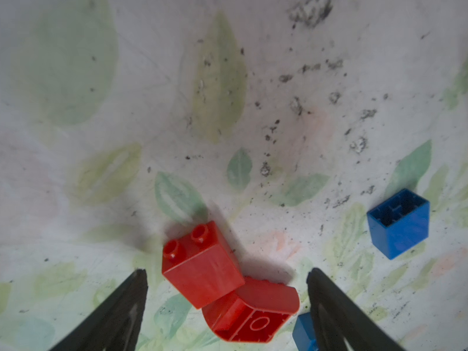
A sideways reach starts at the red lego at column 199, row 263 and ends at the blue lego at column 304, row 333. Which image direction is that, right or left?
right

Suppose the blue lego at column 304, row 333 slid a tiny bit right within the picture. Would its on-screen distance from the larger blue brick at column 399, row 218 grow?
no

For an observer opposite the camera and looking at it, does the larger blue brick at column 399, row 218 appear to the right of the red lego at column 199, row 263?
no

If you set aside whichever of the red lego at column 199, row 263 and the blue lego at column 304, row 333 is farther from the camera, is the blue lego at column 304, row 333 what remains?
no

